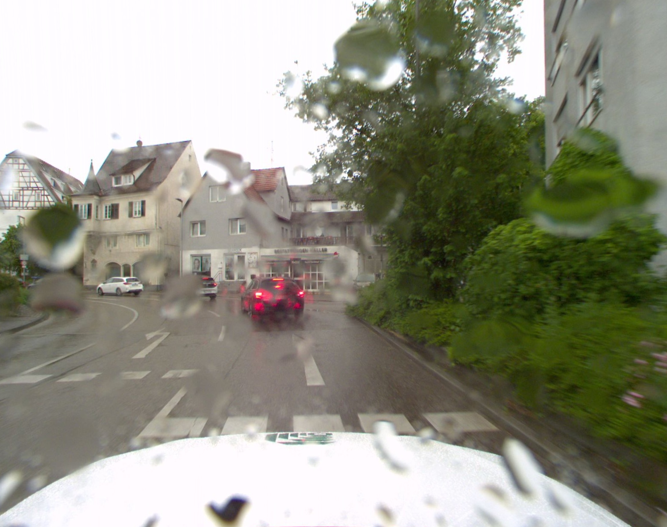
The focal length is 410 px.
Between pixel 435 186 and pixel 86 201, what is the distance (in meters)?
39.1

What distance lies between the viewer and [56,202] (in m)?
51.4

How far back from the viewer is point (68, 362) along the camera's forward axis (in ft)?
24.3

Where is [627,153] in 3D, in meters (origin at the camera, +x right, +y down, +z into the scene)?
(4.35, -1.62, 6.75)

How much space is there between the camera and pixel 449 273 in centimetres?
813

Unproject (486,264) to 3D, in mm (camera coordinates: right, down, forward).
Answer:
(2000, 17, 5746)

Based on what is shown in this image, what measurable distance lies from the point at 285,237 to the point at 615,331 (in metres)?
38.1

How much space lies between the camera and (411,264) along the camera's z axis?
352 inches

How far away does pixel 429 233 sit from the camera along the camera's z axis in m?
8.59

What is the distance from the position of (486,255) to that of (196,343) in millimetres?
6554

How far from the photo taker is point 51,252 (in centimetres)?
4537

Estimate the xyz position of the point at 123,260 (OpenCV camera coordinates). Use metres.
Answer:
(-20.20, -0.31, 37.79)

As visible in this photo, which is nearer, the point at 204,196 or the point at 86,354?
the point at 86,354

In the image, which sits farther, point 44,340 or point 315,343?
point 44,340

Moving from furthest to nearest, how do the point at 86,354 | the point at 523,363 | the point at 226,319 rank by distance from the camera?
the point at 226,319
the point at 86,354
the point at 523,363

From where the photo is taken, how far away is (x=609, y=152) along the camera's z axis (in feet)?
23.4

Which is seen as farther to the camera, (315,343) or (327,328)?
(327,328)

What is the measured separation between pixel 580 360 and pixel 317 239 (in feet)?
127

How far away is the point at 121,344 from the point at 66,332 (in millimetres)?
4217

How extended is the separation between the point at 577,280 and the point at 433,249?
3439 mm

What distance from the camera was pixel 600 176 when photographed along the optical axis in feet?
22.5

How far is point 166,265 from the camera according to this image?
3749cm

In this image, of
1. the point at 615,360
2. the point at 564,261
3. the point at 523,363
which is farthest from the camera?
the point at 564,261
